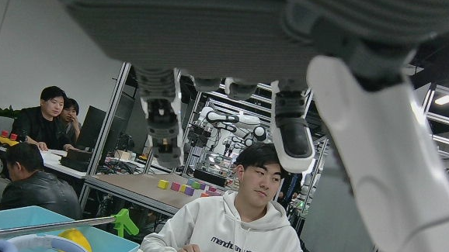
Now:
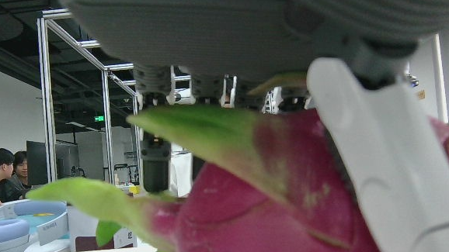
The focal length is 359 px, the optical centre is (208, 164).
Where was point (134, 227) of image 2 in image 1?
out of view
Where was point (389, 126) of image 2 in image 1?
moved
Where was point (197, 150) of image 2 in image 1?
out of view
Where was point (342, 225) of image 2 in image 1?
out of view
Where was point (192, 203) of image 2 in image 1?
out of view
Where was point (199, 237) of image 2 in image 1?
out of view
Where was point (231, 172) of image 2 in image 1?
out of view
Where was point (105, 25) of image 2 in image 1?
on the gripper
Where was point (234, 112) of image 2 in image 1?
out of view
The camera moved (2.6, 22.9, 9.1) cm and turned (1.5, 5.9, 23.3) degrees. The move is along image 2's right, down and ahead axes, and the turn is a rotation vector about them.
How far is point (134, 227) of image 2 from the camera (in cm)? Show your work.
In image 1: out of view, so can't triangulate
Depth ≈ 12.7 cm
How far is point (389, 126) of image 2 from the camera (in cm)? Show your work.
In image 1: it moved, so can't triangulate
Depth ≈ 6.8 cm
